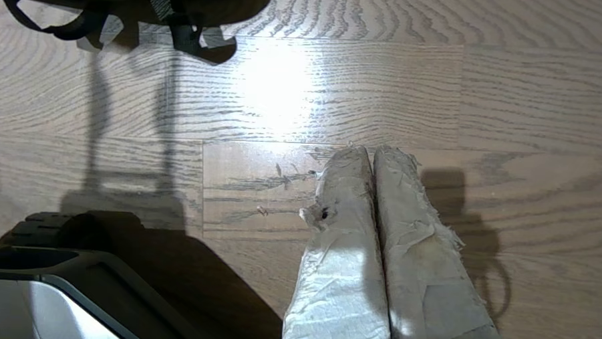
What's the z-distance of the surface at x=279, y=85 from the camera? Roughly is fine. roughly 55cm
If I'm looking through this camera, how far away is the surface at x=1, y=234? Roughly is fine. roughly 61cm
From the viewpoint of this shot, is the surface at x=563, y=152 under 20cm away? no
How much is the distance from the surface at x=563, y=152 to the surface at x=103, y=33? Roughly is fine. roughly 60cm
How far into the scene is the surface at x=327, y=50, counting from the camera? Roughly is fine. roughly 54cm
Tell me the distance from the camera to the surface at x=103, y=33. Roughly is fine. roughly 57cm
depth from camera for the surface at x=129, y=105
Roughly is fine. roughly 57cm
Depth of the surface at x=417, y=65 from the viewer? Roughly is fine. roughly 53cm
